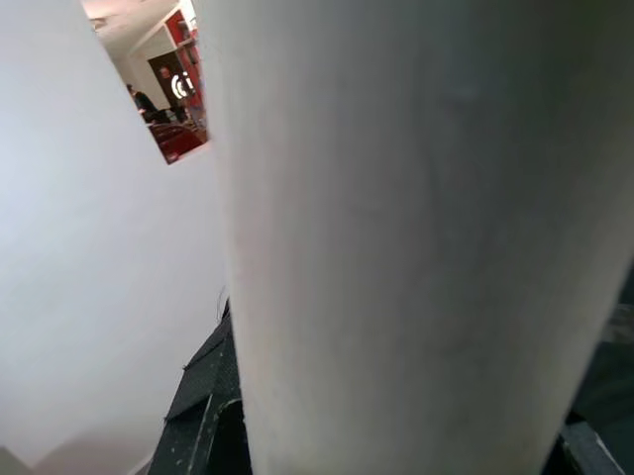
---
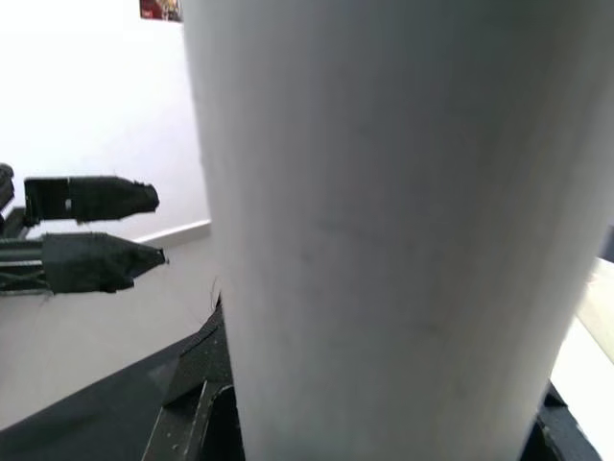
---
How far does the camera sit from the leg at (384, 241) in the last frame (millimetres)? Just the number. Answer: 46
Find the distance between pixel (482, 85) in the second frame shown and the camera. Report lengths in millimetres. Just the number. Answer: 42
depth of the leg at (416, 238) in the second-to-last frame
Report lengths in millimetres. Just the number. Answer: 49
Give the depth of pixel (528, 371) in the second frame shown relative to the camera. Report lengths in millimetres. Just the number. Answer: 55
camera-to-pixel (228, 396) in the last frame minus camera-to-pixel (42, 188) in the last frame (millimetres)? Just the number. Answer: -142
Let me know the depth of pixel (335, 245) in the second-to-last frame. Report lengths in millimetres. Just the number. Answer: 51
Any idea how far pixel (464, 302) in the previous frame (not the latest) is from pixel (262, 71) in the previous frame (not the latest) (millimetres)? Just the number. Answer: 38
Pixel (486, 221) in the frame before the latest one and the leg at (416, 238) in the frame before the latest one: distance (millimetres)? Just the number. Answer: 8
